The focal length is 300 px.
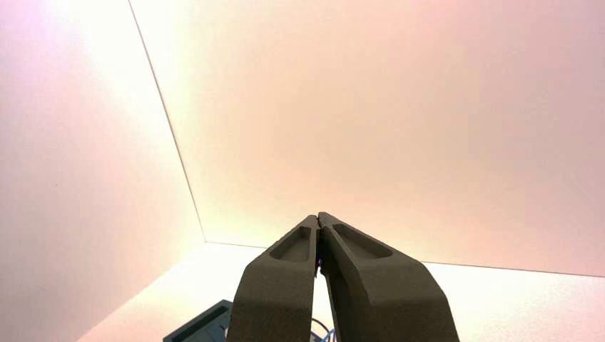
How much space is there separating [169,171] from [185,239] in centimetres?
22.4

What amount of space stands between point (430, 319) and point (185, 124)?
36.10 inches

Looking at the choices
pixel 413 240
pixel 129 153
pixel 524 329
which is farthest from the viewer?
pixel 129 153

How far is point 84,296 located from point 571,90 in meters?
1.037

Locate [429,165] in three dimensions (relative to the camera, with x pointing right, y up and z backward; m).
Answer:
(0.257, 0.007, -0.608)

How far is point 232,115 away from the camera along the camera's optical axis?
2.629 ft

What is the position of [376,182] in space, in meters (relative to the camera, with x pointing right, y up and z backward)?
(0.166, -0.028, -0.673)

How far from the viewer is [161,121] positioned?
0.907 m

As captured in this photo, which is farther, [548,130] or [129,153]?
[129,153]

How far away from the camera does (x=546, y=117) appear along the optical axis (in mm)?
496

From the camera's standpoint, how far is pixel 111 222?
2.493 ft

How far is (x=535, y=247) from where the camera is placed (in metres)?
0.569

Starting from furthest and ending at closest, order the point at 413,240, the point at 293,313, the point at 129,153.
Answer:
1. the point at 129,153
2. the point at 413,240
3. the point at 293,313

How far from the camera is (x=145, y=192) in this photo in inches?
33.31

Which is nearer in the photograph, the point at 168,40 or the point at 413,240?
the point at 413,240

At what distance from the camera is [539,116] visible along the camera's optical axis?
0.499 meters

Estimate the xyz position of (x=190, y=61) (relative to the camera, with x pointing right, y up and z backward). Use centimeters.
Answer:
(-29.4, 28.8, -80.5)

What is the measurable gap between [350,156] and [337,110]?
10.7 cm

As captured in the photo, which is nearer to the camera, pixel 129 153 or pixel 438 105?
pixel 438 105

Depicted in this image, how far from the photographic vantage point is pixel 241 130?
2.634ft

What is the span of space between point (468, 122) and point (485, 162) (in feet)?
0.265

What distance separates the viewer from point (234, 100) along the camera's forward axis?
30.82 inches

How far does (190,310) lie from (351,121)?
0.569m
